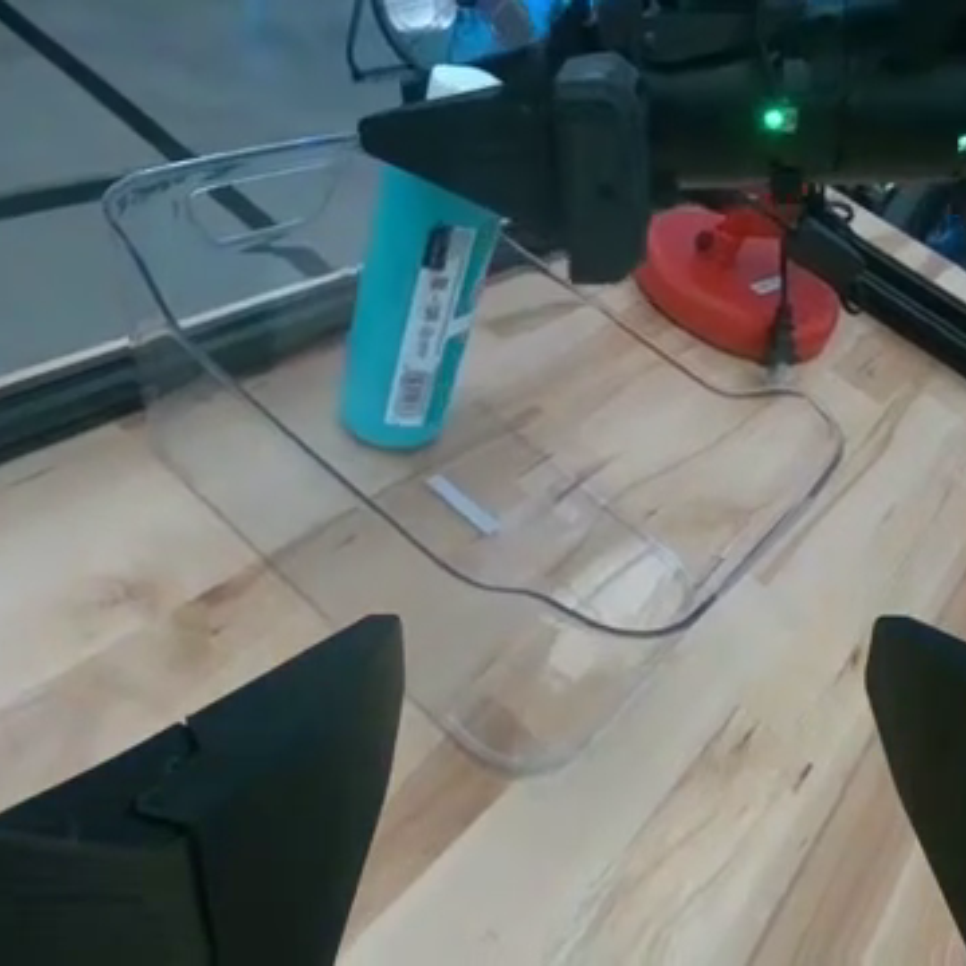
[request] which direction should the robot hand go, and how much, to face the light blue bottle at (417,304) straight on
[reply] Left by 7.4 cm / up by 0.8 cm
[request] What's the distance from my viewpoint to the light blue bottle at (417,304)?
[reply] 34.0 cm
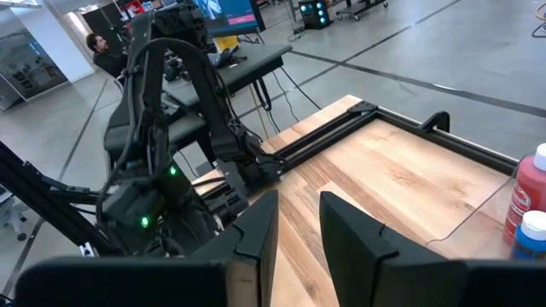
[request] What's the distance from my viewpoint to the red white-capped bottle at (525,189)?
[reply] 33.0 cm
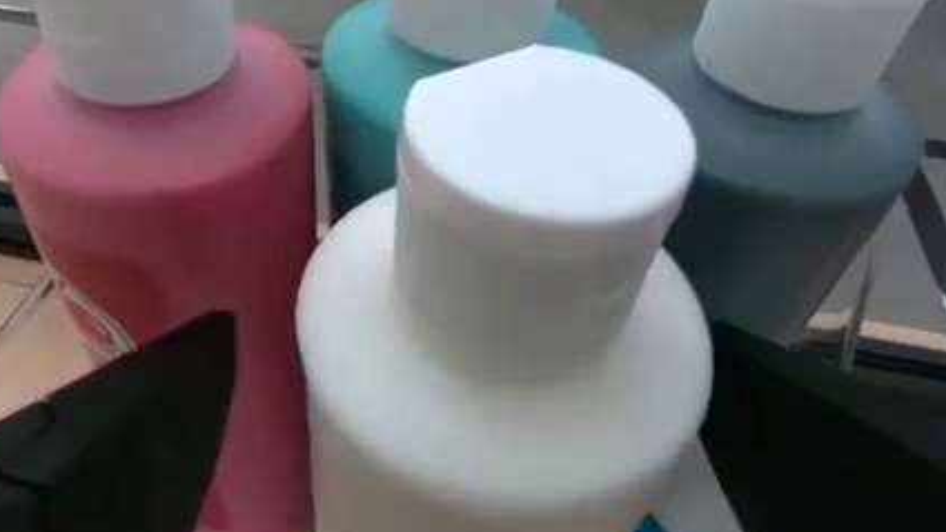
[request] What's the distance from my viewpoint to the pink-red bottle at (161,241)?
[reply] 10.7 cm
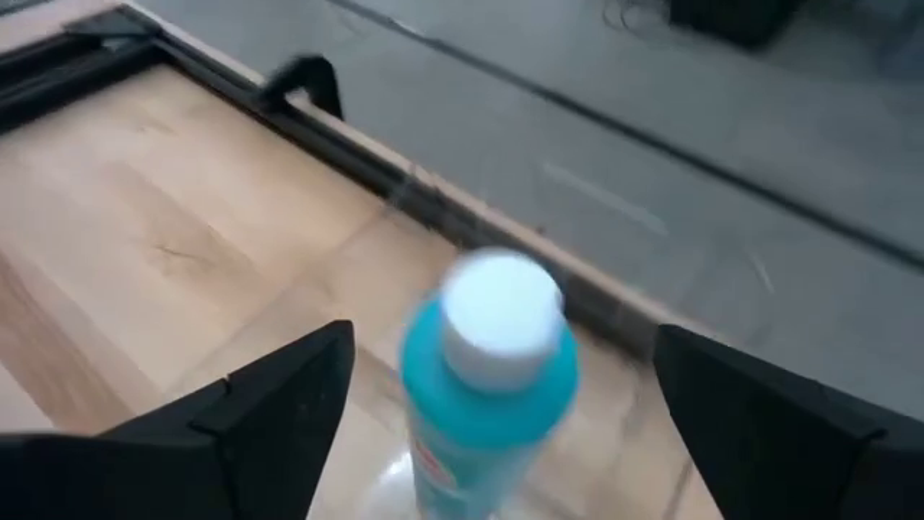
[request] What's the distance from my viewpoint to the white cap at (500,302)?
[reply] 10.6 cm
